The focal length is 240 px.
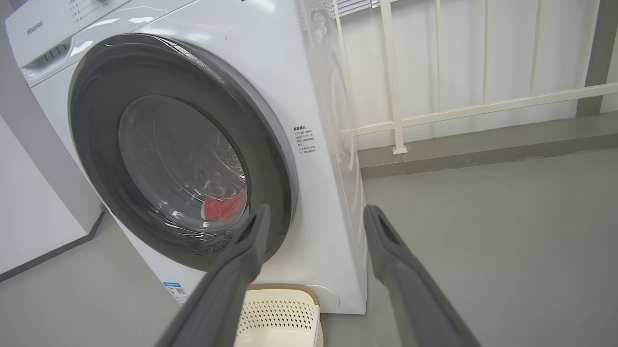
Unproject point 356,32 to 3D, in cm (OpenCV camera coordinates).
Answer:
(24.3, -83.7, 120.1)

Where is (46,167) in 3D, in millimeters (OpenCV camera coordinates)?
(-1614, -162, 1376)

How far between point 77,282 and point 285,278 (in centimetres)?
125.3

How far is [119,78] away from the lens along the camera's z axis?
0.381m

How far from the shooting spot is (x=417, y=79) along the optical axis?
124.7 centimetres

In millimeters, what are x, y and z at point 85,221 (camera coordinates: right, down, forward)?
(-1508, 191, 1547)

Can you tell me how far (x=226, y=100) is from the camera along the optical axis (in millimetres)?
342

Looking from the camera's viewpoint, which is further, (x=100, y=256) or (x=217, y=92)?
(x=100, y=256)

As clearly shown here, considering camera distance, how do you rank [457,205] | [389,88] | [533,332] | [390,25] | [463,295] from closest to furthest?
1. [533,332]
2. [463,295]
3. [457,205]
4. [390,25]
5. [389,88]

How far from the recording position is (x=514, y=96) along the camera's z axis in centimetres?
114.4

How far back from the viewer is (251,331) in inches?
25.61

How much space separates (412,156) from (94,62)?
49.85 inches

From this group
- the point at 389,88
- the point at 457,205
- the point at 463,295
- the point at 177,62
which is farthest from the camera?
the point at 389,88

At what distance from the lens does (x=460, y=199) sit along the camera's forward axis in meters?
0.942

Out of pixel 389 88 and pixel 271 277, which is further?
pixel 389 88

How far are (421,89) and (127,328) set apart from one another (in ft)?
5.484

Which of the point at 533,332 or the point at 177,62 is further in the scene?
the point at 533,332

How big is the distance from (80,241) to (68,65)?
162.2cm

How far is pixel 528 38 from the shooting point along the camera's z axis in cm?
102.8

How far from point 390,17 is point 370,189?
0.801 m

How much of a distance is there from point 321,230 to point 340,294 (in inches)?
7.77

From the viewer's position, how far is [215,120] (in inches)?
15.18

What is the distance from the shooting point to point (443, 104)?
1256 millimetres
